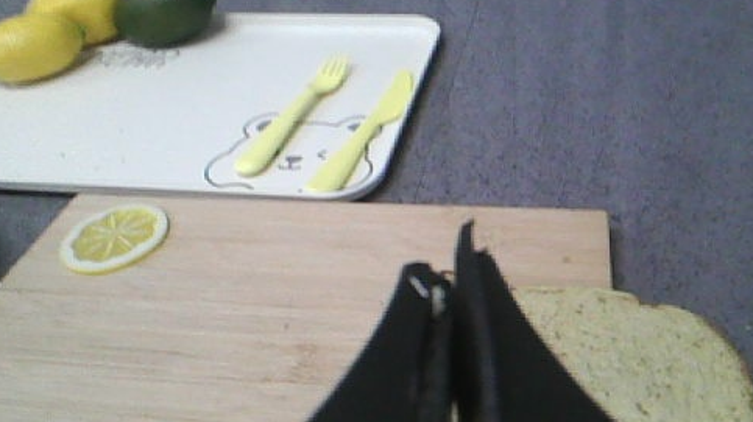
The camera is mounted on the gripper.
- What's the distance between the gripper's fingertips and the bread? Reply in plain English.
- It measures 23.9cm.
